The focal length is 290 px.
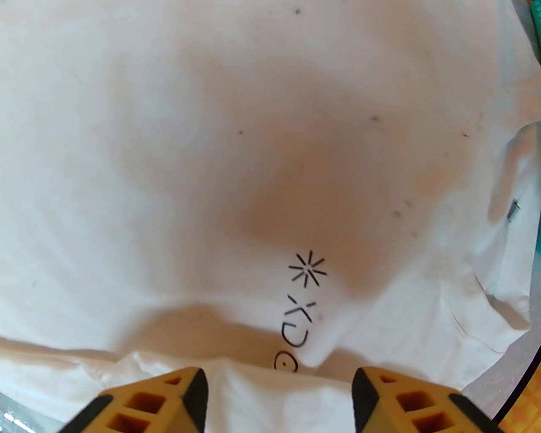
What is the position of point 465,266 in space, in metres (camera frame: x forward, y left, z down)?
(0.146, -0.124, 0.023)

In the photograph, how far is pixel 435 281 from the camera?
14.4 centimetres

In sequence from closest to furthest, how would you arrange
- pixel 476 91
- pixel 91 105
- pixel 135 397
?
pixel 135 397
pixel 91 105
pixel 476 91

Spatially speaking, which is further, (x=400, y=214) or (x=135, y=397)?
(x=400, y=214)

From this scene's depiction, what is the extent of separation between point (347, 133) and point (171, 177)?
0.257 ft

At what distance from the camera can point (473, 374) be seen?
0.172 meters

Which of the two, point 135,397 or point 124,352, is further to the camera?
point 124,352

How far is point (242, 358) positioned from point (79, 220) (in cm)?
10.4

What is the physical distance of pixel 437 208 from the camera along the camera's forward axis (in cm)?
13.4

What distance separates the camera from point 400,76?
0.115 meters

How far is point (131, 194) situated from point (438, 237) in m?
0.157

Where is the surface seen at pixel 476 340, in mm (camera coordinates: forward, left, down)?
(162, -161, 87)

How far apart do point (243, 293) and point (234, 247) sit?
0.022m

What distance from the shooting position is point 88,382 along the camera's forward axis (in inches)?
4.87

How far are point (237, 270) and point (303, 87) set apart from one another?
8.5 cm

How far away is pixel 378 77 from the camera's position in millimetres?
114

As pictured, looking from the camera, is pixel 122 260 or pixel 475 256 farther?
pixel 475 256

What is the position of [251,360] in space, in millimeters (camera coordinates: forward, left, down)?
(133, 10, 66)

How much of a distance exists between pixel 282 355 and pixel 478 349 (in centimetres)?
17.0

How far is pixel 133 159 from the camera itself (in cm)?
10.6

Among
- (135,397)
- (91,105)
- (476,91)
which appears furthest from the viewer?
(476,91)

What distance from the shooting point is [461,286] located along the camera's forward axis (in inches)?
5.86

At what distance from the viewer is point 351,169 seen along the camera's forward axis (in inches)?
4.81
